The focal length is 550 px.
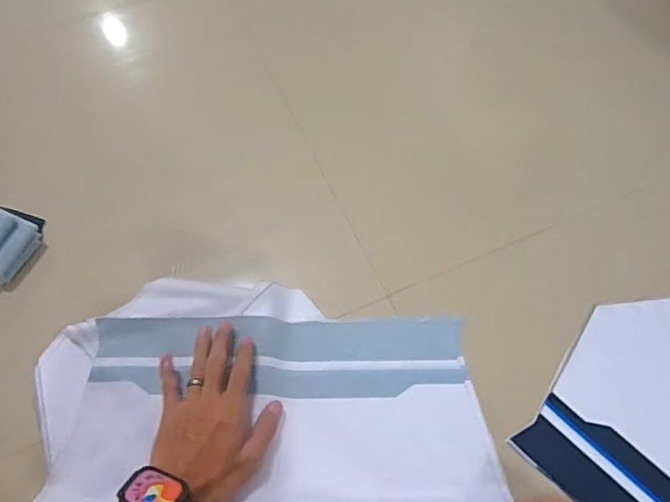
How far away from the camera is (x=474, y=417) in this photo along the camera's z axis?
1.777 feet

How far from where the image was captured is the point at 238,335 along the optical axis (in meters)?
0.566

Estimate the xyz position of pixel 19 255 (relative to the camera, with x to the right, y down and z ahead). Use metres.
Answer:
(-0.363, 0.006, 0.631)

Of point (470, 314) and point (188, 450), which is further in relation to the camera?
point (470, 314)

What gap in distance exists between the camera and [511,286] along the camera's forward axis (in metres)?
0.945

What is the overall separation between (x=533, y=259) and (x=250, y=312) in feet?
1.810

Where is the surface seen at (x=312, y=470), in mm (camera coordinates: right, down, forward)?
(-22, 214, 523)

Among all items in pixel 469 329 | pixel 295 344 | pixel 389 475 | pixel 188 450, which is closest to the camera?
pixel 188 450

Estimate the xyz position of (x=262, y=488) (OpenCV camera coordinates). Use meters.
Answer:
(-0.068, 0.224, 0.504)

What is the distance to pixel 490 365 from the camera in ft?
3.047

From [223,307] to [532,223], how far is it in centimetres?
59.1

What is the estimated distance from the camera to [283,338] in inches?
23.01

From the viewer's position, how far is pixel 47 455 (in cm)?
53.4

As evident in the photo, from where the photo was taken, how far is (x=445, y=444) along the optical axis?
53.2cm

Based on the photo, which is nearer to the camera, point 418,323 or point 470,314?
point 418,323

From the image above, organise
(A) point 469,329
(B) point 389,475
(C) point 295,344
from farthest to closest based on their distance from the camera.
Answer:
1. (A) point 469,329
2. (C) point 295,344
3. (B) point 389,475

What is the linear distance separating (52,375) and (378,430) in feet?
1.134

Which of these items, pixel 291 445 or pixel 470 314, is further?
pixel 470 314

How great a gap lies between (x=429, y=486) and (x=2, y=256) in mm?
526

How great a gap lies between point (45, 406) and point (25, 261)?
0.592 feet

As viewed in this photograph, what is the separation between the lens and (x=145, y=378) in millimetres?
557

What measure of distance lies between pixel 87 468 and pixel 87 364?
10.6 centimetres

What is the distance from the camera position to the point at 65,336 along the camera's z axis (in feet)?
1.916
